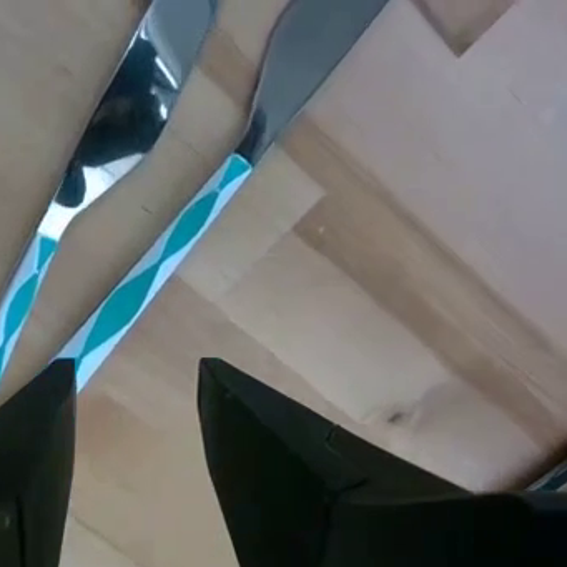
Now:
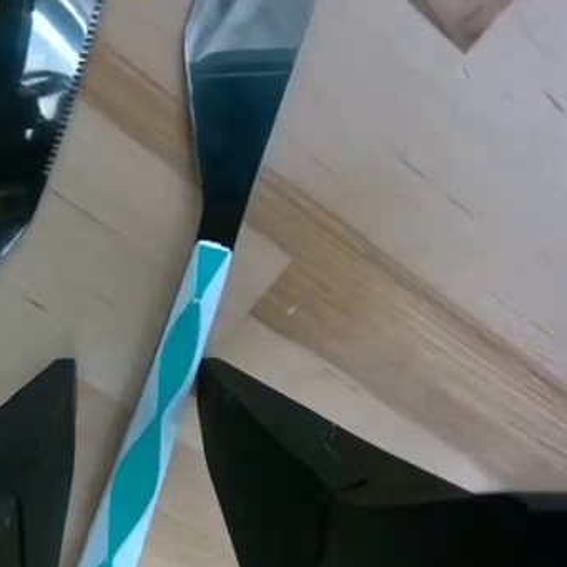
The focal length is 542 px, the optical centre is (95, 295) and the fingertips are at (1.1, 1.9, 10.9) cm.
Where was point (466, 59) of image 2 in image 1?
[459, 62]
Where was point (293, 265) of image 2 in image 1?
[326, 197]
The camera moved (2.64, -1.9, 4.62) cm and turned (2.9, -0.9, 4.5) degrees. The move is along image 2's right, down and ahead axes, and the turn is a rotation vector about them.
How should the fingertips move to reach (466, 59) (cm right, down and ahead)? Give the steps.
In image 1: (459, 62)
Lens distortion: small, but the point shifts too little to triangulate reliably
Depth ≈ 9.2 cm
Right of the camera = (x − centre x) × depth ÷ focal length = (466 − 95) × 9.2 ÷ 542 = 6.3 cm
Down from the camera = (y − centre y) × depth ÷ focal length = (59 − 295) × 9.2 ÷ 542 = -4.0 cm
Offset = (right, down, depth) − fingertips = (6.3, -4.0, 9.2) − (1.1, 1.9, 10.9) = (5.2, -5.9, -1.7) cm
Between the fingers? no
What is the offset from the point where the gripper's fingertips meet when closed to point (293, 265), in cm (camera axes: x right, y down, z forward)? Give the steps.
In image 1: (326, 197)
Lens distortion: small
Without the rotation = (326, 197) rotated by (-2.9, 0.9, -4.5) degrees = (327, 206)
Disparity in y = 206 − 265 = -59 px
Pixels from centre = 206 − 295 = -89 px
Depth = (focal length × move down − pixels from centre × move ahead) ÷ disparity = (542 × (-1.9) − (-89) × 4.62) ÷ (-59) = (-1029.8 − (-411.18)) ÷ (-59) = -618.62 ÷ (-59) = 10.5 cm
Right of the camera = (x − centre x) × depth ÷ focal length = (293 − 95) × 10.5 ÷ 542 = 3.8 cm
Down from the camera = (y − centre y) × depth ÷ focal length = (265 − 295) × 10.5 ÷ 542 = -0.6 cm
Offset = (right, down, depth) − fingertips = (3.8, -0.6, 10.5) − (1.1, 1.9, 10.9) = (2.7, -2.5, -0.4) cm
Between the fingers? no
